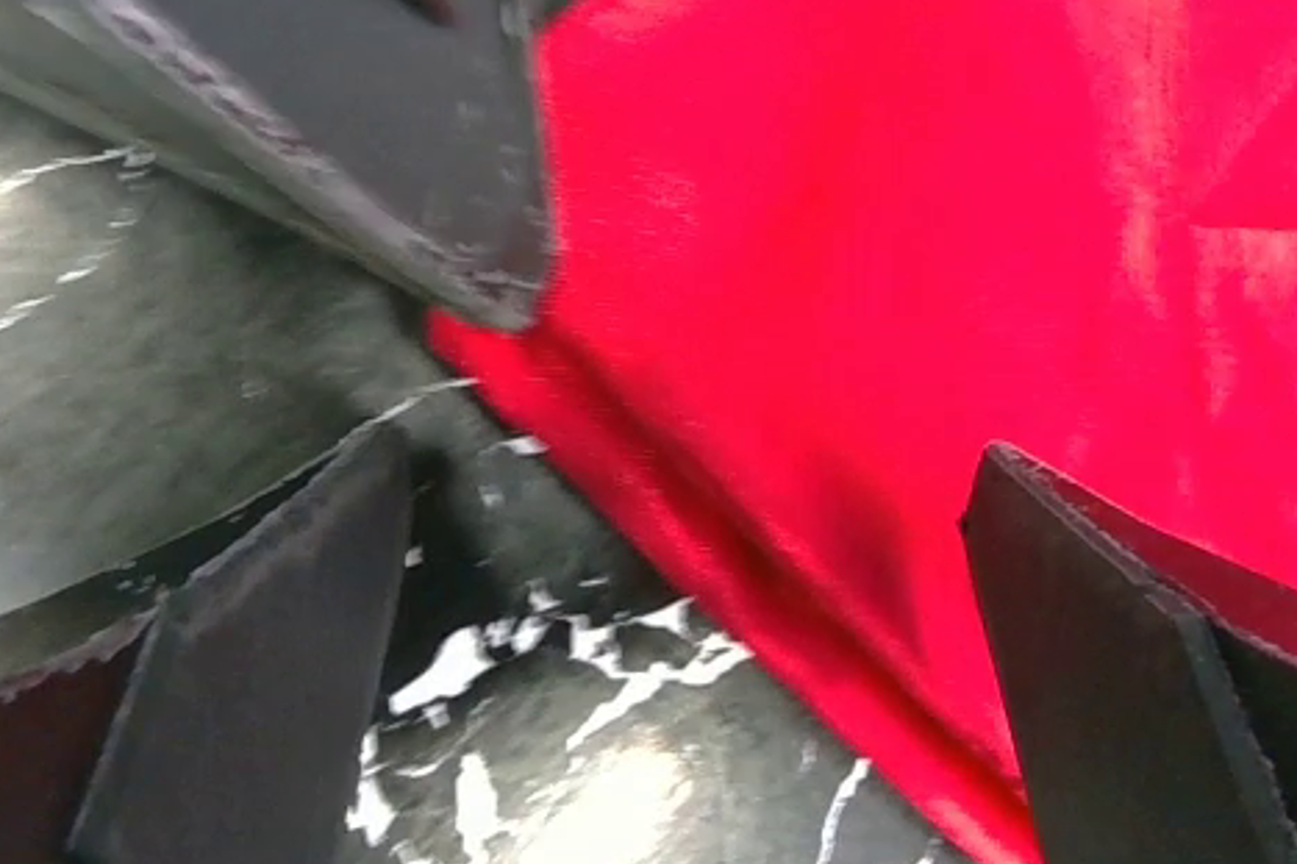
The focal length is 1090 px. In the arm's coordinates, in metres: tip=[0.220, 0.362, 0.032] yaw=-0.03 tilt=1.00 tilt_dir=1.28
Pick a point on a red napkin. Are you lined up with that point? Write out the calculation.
Red napkin: at (1081, 101)
Going straight down, the gripper lands at: (649, 466)
Gap right in the image: about 0.085 m
Gap up in the image: about 0.064 m
Image right, in the arm's axes = (cos(yaw), sin(yaw)) = (cos(-0.03), sin(-0.03)) = (1.000, -0.030)
Image up, in the arm's axes = (-sin(yaw), cos(yaw)) = (0.030, 1.000)
Move = gap right * image right + gap up * image up = 0.085 * (1.000, -0.030) + 0.064 * (0.030, 1.000) = (0.087, 0.061) m
New position = tip + move = (0.220, 0.362) + (0.087, 0.061) = (0.307, 0.423) m
Length of the move = sqrt(0.087^2 + 0.061^2) = 0.106 m
Lined up (within 0.02 m)? 0.106 >= 0.02, so no
